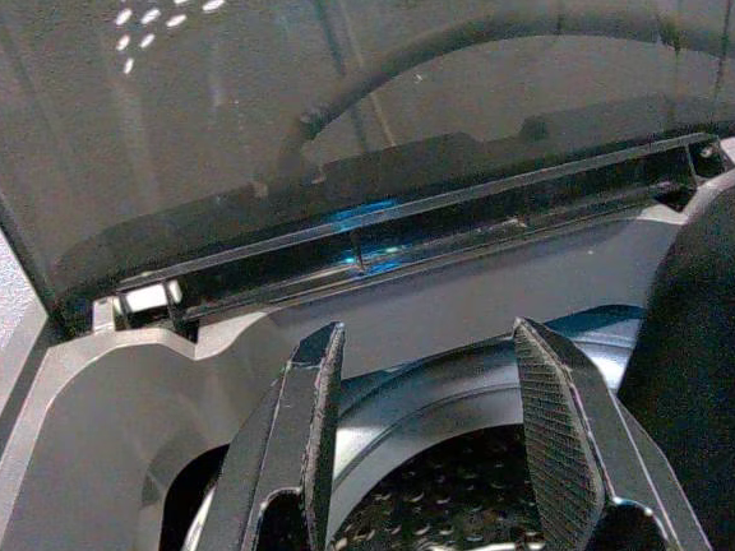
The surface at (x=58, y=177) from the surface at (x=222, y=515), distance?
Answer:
About 0.23 m.
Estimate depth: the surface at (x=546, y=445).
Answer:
About 0.09 m.
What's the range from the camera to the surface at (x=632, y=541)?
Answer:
About 0.07 m.
